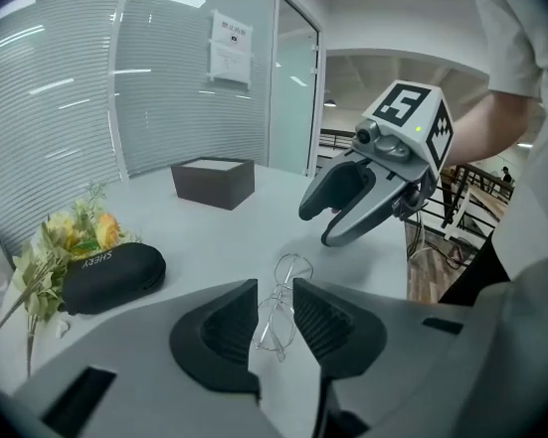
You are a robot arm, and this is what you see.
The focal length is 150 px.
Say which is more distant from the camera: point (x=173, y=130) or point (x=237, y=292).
point (x=173, y=130)
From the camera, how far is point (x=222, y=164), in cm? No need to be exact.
around 41 cm
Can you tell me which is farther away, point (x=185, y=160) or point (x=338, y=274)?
point (x=185, y=160)
